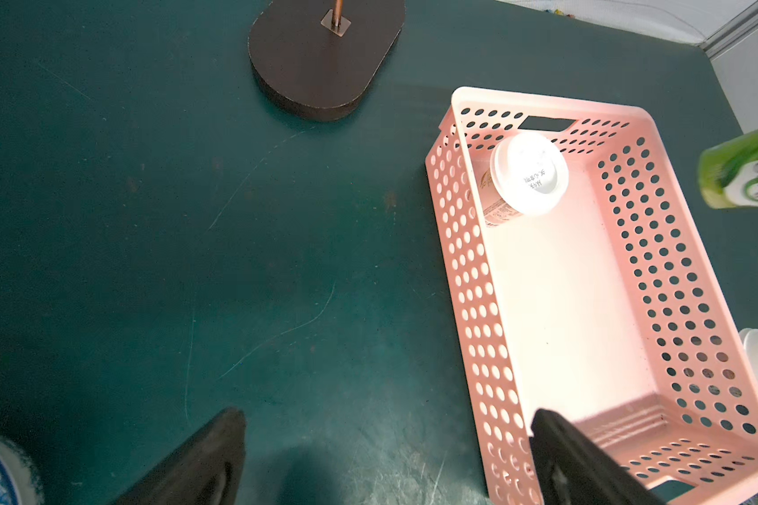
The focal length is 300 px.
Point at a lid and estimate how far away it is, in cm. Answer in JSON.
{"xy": [528, 167], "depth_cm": 26.6}
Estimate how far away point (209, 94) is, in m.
0.275
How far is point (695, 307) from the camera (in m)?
0.296
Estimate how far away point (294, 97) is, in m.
0.280
